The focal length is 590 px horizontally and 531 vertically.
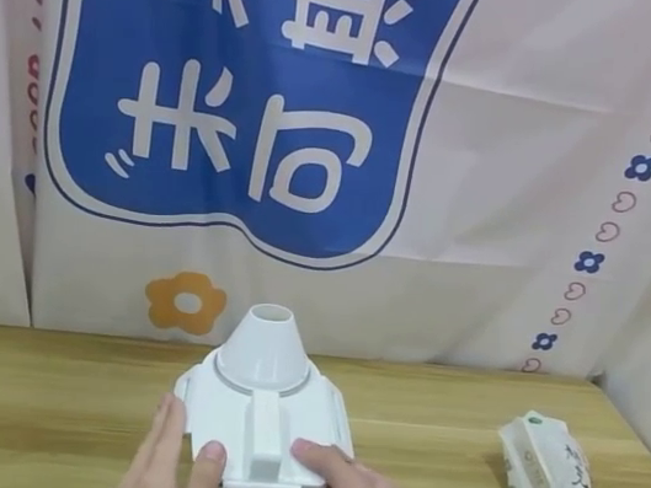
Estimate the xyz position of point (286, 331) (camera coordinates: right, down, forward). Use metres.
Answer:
(-0.033, 0.080, 0.473)

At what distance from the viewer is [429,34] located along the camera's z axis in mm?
609

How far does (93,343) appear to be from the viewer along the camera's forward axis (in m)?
0.709

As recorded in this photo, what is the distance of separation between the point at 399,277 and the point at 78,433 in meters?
0.419

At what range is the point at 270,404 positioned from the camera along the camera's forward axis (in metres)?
0.413

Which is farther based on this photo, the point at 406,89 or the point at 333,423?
the point at 406,89

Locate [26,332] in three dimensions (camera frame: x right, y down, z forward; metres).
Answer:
(-0.373, 0.122, 0.699)

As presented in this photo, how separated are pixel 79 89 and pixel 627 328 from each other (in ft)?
2.478

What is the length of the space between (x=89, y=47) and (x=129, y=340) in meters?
0.392

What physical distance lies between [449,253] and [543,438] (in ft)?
0.818

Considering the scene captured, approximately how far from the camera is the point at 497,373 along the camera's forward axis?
32.91 inches

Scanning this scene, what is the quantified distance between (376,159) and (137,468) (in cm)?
42.9

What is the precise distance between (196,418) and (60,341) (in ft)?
1.194

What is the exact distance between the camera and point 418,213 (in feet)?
2.277

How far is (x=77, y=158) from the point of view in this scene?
0.603 m

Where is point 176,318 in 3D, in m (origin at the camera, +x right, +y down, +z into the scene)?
(-0.187, 0.104, 0.723)

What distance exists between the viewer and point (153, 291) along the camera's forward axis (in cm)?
70.2

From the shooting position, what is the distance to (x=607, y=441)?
726 mm

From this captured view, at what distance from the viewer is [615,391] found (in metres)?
0.820
